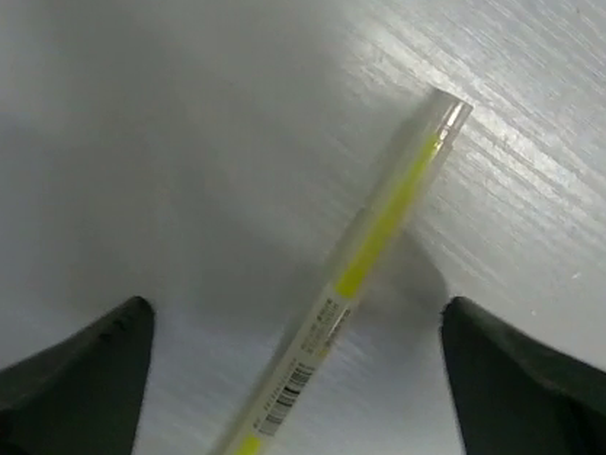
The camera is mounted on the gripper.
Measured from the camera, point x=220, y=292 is 148 millimeters away.
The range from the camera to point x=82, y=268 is 145 millimeters.
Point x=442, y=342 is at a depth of 147 millimeters.
